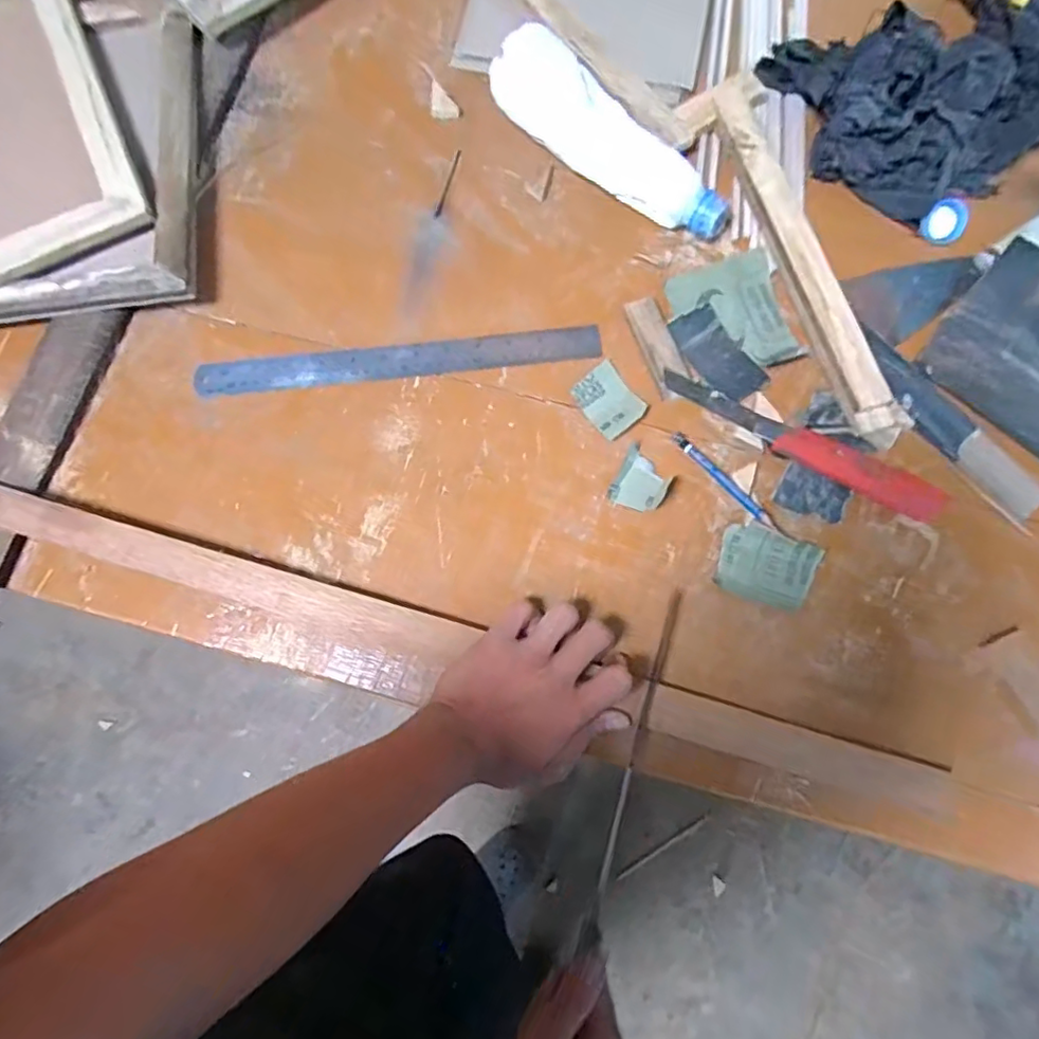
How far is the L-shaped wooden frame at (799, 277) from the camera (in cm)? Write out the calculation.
Opposite edges: (712, 88), (904, 430)
True size across the view ~ 31.1 cm
Apparent size = sqrt((904 - 712)**2 + (430 - 88)**2) = 392 px
Focal length ~ 610 px
Distance = focal length * true size / apparent size = 610 * 31.1 / 392 = 48.4 cm
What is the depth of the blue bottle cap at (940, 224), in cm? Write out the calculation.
Opposite edges: (920, 221), (968, 221)
True size across the view ~ 3.9 cm
Apparent size = 968 - 920 = 48 px
Distance = focal length * true size / apparent size = 610 * 3.9 / 48 = 49.6 cm
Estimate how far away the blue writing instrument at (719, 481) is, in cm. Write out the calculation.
Opposite edges: (675, 433), (774, 529)
True size across the view ~ 10.4 cm
Apparent size = sqrt((774 - 675)**2 + (529 - 433)**2) = 138 px
Distance = focal length * true size / apparent size = 610 * 10.4 / 138 = 46.0 cm
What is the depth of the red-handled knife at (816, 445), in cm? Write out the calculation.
Opposite edges: (663, 380), (942, 511)
True size across the view ~ 23.2 cm
Apparent size = sqrt((942 - 663)**2 + (511 - 380)**2) = 308 px
Distance = focal length * true size / apparent size = 610 * 23.2 / 308 = 45.9 cm
